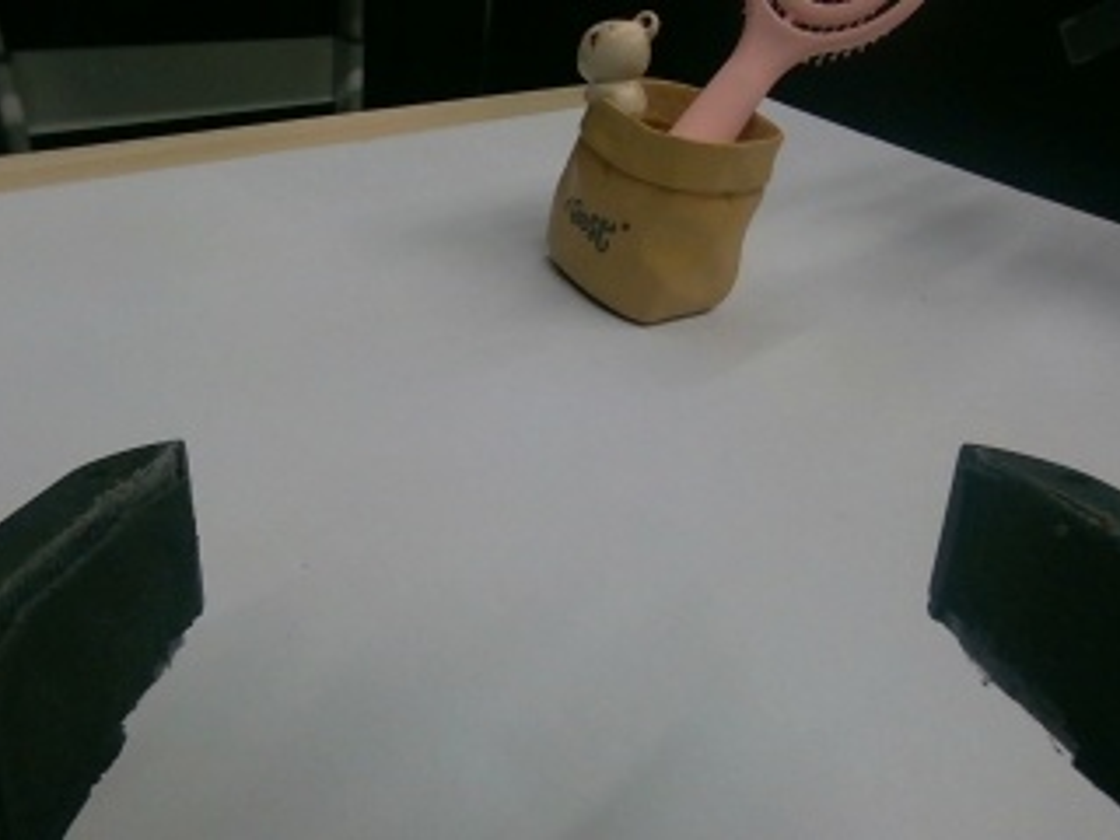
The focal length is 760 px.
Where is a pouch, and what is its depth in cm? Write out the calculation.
Pixel: (659, 194)
Edge pixels: (565, 172), (745, 232)
Apparent size = sqrt((745 - 565)**2 + (232 - 172)**2) = 190 px
Physical size ~ 7.6 cm
Distance = focal length * physical size / apparent size = 760 * 7.6 / 190 = 30.4 cm
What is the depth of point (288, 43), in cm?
176.3
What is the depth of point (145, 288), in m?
0.287
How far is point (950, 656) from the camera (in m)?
0.206
